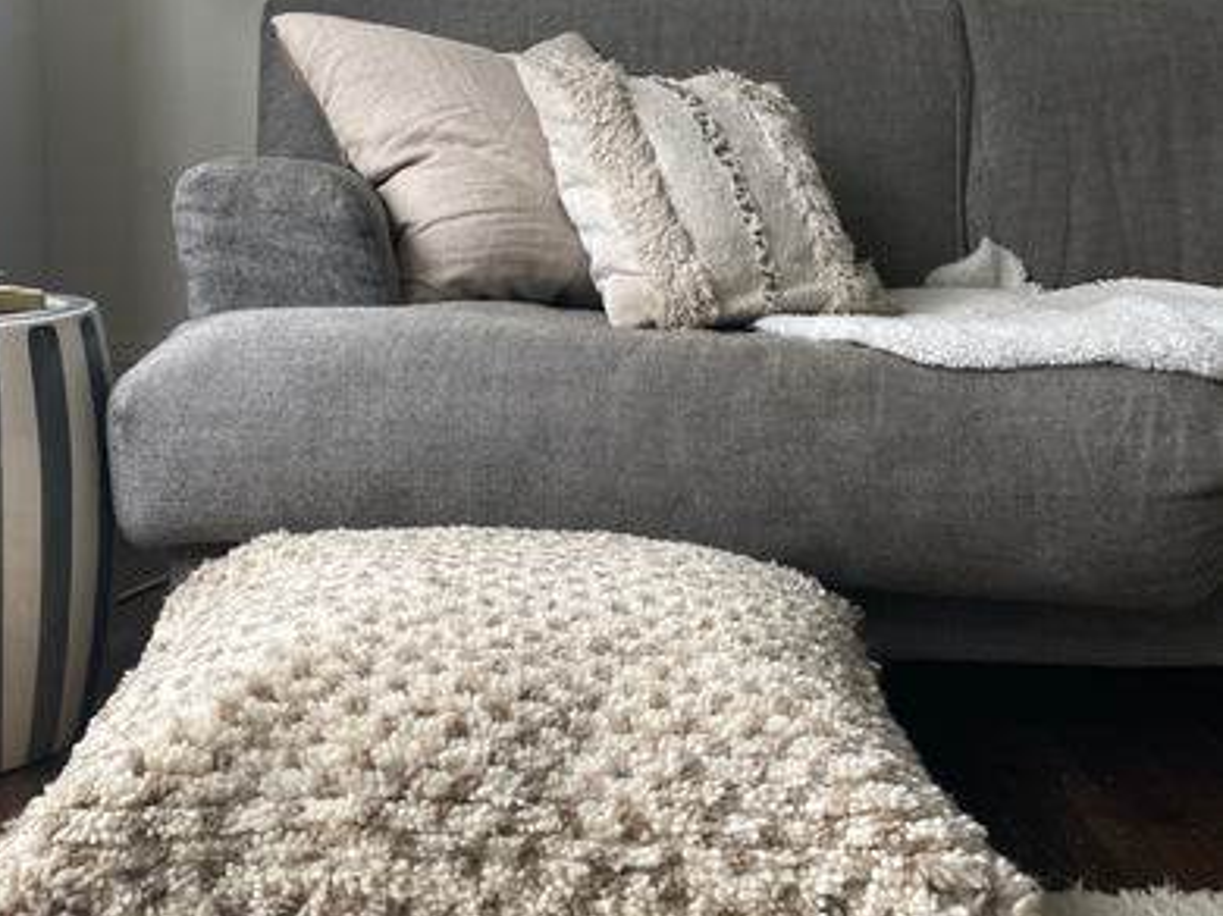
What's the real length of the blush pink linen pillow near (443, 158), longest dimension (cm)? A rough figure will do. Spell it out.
Forty-two centimetres.
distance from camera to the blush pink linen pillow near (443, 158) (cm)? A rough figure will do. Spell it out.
Two hundred eleven centimetres.
